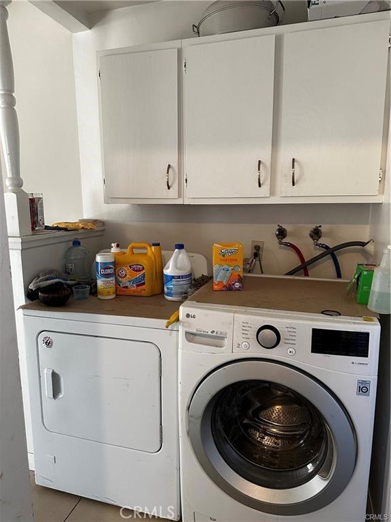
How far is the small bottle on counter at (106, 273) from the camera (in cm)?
164.0
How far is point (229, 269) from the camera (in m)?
1.497
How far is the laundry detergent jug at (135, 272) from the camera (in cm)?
170.1
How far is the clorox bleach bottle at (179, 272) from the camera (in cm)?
160.0
